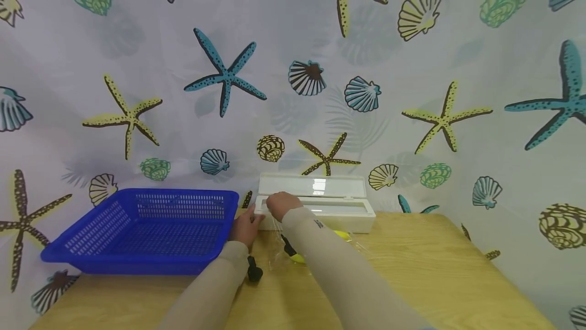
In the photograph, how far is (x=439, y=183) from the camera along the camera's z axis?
0.71 m

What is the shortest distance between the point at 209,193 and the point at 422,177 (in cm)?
65.6

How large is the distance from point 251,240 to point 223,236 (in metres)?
0.08

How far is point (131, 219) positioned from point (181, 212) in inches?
5.23

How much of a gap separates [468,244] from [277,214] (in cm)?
54.8

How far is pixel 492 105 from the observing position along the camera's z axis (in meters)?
0.57

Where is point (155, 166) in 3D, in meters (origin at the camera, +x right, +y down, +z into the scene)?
(-0.404, 0.007, 0.682)

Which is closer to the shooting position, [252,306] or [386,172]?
[252,306]

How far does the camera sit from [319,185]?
208.4 centimetres

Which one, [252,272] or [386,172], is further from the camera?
[386,172]

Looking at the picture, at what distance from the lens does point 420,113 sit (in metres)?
0.61

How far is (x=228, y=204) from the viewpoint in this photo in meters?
0.62

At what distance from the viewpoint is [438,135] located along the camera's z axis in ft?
2.10

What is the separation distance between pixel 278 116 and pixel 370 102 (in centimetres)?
24.6

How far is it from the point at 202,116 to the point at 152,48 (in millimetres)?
192

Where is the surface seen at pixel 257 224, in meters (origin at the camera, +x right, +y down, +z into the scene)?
(-0.087, 0.172, 0.596)

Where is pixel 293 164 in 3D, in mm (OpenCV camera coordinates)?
(7, 2, 718)

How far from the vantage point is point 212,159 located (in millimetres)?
670

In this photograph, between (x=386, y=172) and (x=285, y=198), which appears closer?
(x=285, y=198)

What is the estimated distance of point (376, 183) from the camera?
29.60 inches

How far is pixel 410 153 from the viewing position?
0.68 metres
